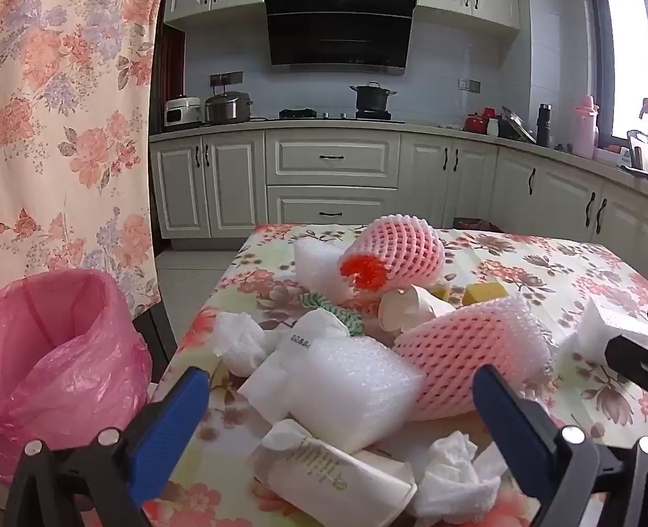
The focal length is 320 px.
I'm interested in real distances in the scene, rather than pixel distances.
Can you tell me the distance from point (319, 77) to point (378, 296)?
82.71 inches

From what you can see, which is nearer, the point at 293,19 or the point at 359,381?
the point at 359,381

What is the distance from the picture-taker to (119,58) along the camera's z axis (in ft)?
1.46

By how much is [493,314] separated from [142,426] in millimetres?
213

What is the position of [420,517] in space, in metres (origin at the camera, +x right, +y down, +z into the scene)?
(0.049, 0.134, 0.122)

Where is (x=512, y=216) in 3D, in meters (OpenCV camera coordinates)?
(0.980, -0.257, 1.446)

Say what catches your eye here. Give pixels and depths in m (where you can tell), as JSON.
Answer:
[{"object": "floral curtain", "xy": [33, 121]}, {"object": "green-white cord", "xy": [337, 310]}, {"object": "crushed paper cup", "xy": [343, 482], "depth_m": 0.137}, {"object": "white foam block", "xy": [353, 395], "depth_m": 0.162}, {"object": "floral table", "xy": [600, 271], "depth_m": 0.434}, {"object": "pink-lined bin", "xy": [33, 369]}]

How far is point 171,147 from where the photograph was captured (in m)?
1.67

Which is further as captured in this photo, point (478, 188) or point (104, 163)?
point (478, 188)

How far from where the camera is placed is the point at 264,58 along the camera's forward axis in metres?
1.89

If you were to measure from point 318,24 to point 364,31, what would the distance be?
11.41 inches

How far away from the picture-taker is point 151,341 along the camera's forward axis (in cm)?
70.7

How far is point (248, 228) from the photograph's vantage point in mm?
1876

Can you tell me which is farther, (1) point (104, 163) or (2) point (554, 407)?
(1) point (104, 163)

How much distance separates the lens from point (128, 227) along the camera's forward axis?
58.7cm

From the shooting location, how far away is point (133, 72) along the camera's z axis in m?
0.50

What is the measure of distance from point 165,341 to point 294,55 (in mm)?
1895

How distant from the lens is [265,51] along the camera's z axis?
1870mm
